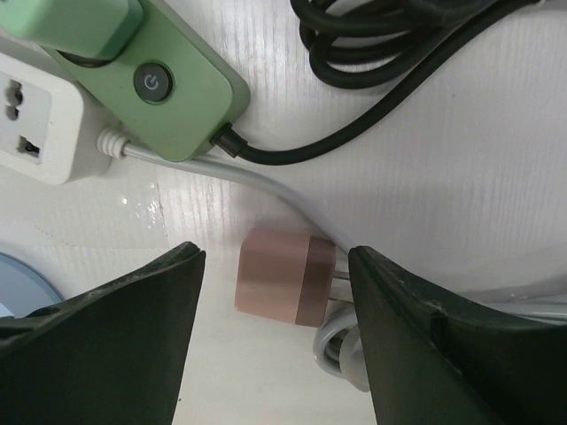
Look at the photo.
[INFO] the teal plug at <95, 28> separation from fingertips: 0.104 m
[INFO] claw tip to the white power strip distance: 0.112 m
